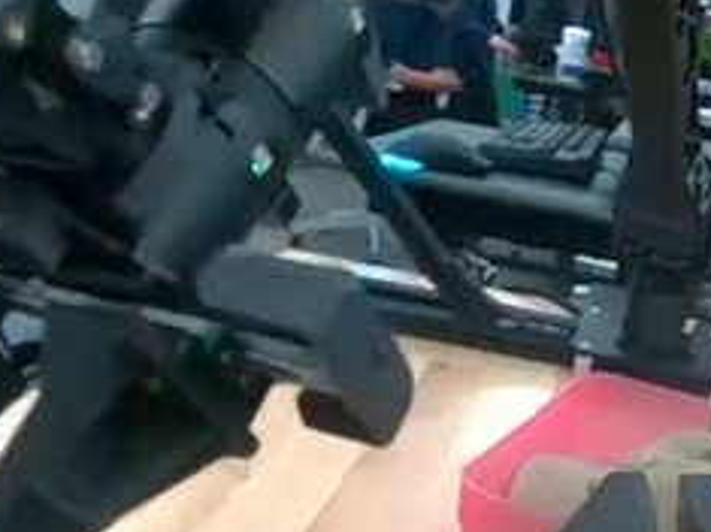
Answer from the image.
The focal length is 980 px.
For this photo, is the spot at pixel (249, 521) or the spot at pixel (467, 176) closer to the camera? Looks like the spot at pixel (249, 521).
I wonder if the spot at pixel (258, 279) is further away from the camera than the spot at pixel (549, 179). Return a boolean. false
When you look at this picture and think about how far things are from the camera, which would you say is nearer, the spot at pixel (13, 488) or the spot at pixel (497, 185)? The spot at pixel (13, 488), by the look of it.
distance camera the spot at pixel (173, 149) It's roughly 26.1 cm from the lens.
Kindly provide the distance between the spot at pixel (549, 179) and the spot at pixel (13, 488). Straight line: 101.8 cm.
